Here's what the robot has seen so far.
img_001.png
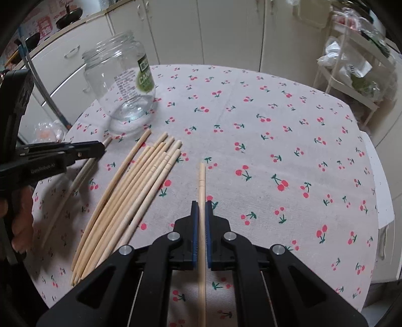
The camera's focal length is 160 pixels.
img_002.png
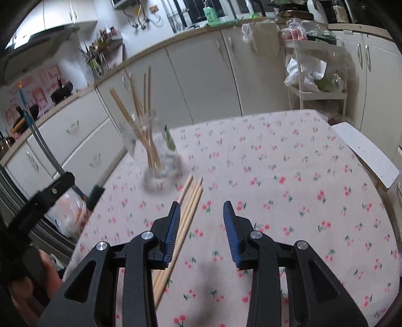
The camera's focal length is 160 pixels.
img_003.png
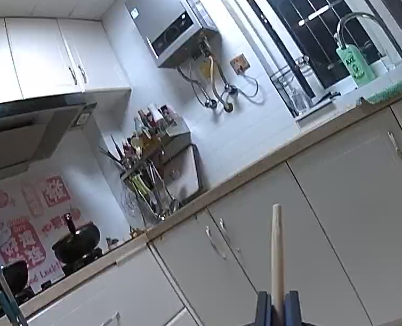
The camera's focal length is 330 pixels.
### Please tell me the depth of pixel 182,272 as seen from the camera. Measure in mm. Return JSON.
{"value_mm": 1369}

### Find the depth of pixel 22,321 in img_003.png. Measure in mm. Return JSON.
{"value_mm": 692}

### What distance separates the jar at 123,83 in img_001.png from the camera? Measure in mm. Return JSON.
{"value_mm": 139}

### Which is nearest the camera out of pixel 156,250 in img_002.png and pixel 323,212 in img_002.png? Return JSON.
{"value": "pixel 156,250 in img_002.png"}

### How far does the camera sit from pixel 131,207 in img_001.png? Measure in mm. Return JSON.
{"value_mm": 131}

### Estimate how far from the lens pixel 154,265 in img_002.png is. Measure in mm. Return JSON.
{"value_mm": 65}

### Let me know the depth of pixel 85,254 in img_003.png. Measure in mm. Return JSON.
{"value_mm": 1429}

